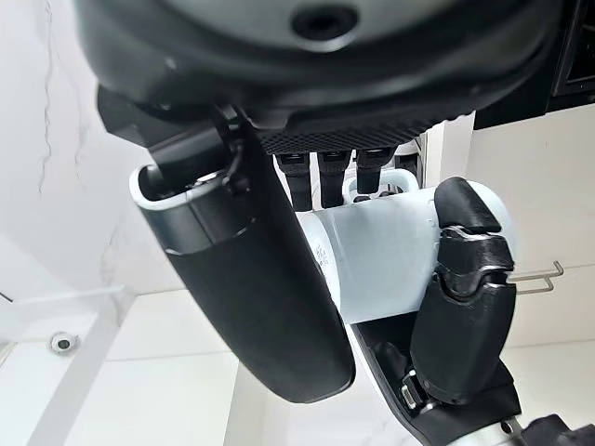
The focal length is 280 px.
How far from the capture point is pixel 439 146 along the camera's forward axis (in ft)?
1.377

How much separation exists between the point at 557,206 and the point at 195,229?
25.75 inches

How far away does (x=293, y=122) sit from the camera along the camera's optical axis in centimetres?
6.1

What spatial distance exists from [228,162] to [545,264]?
0.762m

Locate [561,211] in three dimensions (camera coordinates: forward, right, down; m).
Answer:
(0.499, 0.481, -0.037)

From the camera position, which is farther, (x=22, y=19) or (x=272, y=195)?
(x=22, y=19)

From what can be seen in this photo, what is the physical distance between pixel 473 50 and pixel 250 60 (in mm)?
38

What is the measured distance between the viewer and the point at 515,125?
0.406m

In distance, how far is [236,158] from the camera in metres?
0.061

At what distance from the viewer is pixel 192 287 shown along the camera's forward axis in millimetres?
71

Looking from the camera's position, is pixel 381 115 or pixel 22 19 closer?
pixel 381 115

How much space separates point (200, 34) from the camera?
0.142 ft

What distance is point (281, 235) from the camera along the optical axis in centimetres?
7.4

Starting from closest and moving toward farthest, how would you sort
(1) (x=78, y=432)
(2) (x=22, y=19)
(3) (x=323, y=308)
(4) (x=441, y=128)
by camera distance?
(3) (x=323, y=308)
(4) (x=441, y=128)
(2) (x=22, y=19)
(1) (x=78, y=432)

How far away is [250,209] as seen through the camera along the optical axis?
6.6cm

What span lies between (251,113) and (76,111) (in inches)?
35.22

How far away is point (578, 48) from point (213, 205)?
0.497 meters

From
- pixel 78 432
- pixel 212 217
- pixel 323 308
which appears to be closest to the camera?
pixel 212 217

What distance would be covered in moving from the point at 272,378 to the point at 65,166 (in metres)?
0.998

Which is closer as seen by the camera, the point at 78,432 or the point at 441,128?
the point at 441,128

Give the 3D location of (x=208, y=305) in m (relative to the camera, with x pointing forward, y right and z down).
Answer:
(0.073, -0.023, 0.019)

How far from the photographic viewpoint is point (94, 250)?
1.017 metres

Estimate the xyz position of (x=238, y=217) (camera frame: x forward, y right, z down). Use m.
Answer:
(0.065, -0.013, -0.003)
